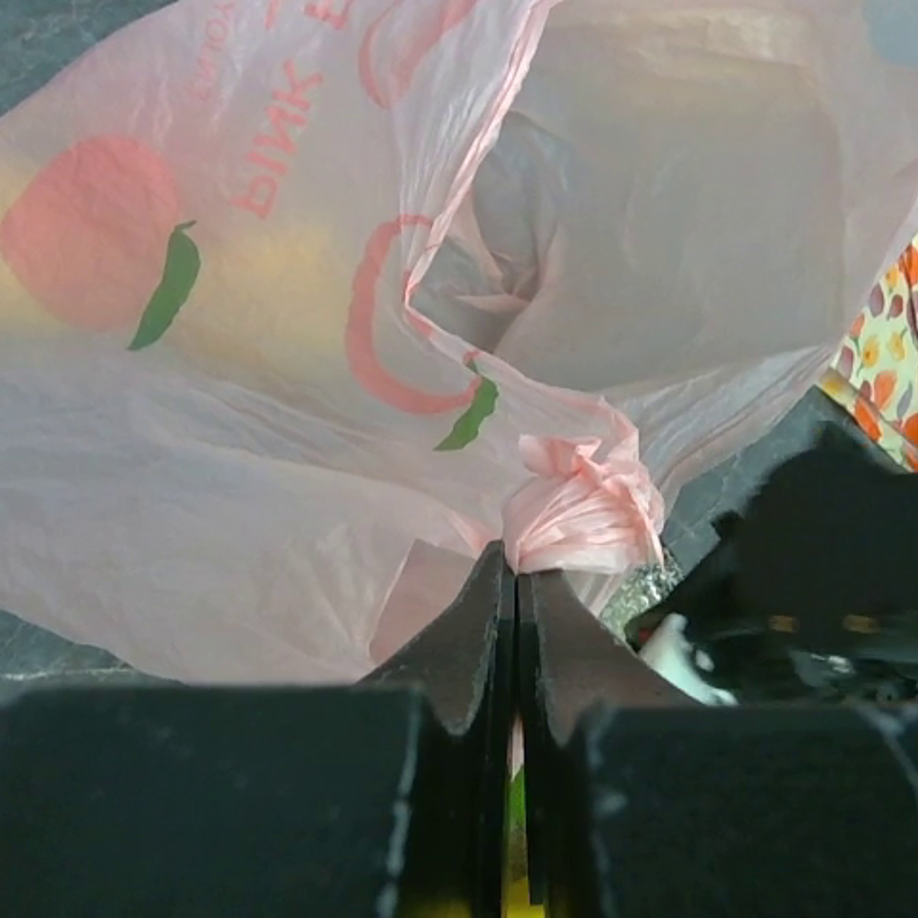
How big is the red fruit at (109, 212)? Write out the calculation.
Real size ≈ 7.0 cm
Edge pixels: (46, 307), (151, 149)
Apparent size = √((151 - 46)² + (307 - 149)²) = 190 px
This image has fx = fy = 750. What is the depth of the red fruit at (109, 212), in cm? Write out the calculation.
Distance = focal length · real size / apparent size = 750 · 7.0 / 190 = 27.6 cm
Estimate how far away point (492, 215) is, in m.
0.46
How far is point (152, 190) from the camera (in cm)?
26.8
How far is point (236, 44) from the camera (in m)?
0.26
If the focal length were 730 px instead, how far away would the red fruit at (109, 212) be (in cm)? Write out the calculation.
Distance = focal length · real size / apparent size = 730 · 7.0 / 190 = 26.9 cm
